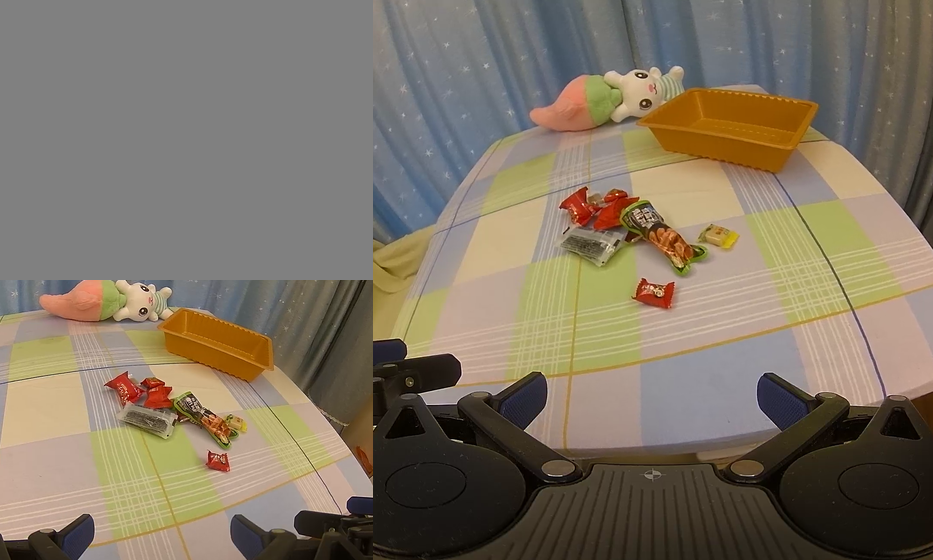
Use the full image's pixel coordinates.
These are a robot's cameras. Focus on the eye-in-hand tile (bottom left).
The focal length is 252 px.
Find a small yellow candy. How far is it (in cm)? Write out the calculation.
Pixel: (237, 421)
Opposite edges: (223, 418), (247, 427)
Span in the image = sqrt((247 - 223)^2 + (427 - 418)^2) = 26 px
True span ≈ 4.7 cm
Depth = focal length * true span / span in the image = 252 * 4.7 / 26 = 45.6 cm
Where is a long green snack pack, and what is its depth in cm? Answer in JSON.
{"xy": [204, 418], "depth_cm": 39.5}
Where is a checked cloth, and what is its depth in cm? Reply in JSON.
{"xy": [51, 462], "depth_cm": 32.8}
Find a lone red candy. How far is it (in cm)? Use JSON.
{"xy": [218, 461], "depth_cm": 36.0}
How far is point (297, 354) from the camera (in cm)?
127.2
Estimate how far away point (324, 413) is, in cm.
130.8
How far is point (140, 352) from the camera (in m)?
0.548
